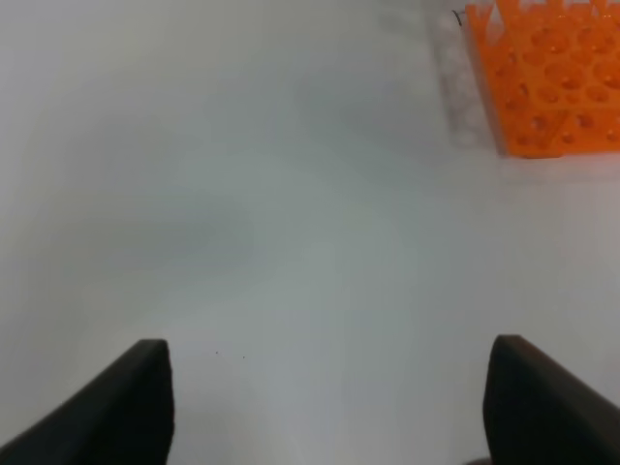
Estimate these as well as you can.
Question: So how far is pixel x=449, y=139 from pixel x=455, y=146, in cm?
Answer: 0.8 centimetres

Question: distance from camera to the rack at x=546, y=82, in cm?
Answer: 41.2 centimetres

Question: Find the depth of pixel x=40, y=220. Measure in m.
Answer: 0.383 metres

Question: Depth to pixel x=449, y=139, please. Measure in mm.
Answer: 444 millimetres

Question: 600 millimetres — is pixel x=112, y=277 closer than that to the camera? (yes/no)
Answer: yes

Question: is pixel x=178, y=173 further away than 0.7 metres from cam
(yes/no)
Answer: no

